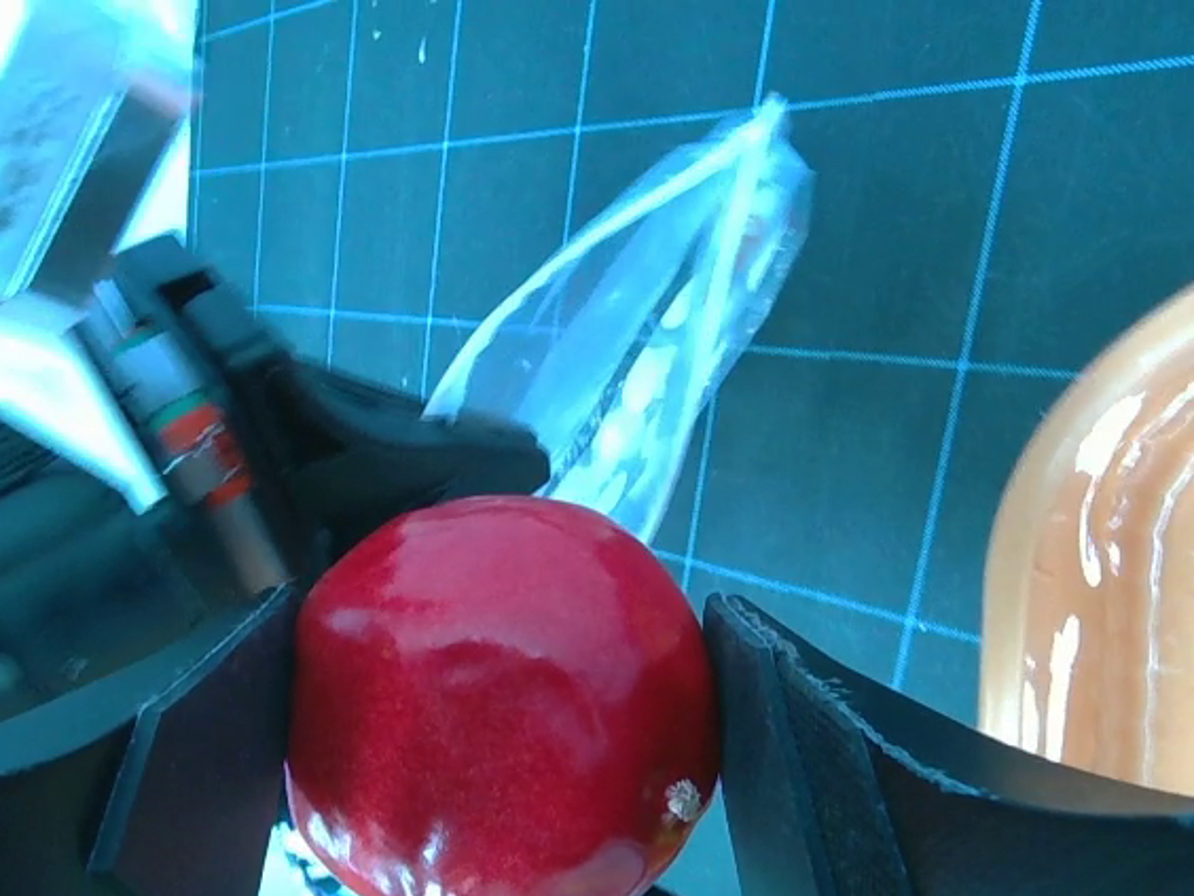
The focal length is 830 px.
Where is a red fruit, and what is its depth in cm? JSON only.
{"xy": [504, 729], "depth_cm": 11.4}
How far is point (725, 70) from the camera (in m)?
0.39
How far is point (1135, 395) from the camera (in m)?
0.16
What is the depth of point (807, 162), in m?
0.37
